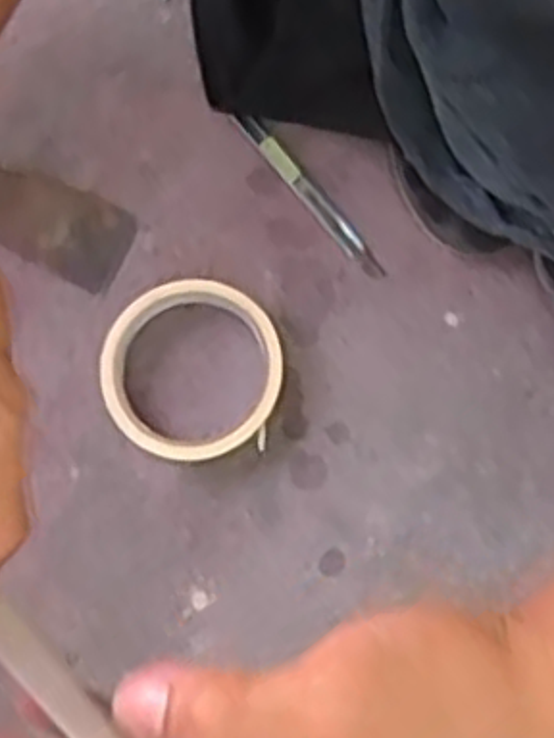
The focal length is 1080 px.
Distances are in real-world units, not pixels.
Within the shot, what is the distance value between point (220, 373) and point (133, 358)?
0.048m

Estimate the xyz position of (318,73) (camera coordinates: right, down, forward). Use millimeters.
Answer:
(21, -150, 531)

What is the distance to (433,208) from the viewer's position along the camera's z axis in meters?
0.592

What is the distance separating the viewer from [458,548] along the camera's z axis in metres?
0.595

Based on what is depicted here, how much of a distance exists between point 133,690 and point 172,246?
1.135ft

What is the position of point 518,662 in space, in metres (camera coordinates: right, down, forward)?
(0.065, 0.077, 0.305)

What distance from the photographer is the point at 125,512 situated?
1.915 feet

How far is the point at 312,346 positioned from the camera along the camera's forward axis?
0.601 metres

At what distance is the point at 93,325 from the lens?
596 mm

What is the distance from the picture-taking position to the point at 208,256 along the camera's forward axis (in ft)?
1.985

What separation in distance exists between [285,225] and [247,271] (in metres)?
0.034

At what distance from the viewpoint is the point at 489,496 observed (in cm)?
59.7

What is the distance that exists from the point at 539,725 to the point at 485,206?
290mm

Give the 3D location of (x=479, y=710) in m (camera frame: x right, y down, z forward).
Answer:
(0.052, 0.085, 0.293)

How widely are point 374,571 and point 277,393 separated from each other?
0.349 feet

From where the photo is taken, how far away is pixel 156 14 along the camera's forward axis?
0.617 m

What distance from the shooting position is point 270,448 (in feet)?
1.942

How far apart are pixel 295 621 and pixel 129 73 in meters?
0.314
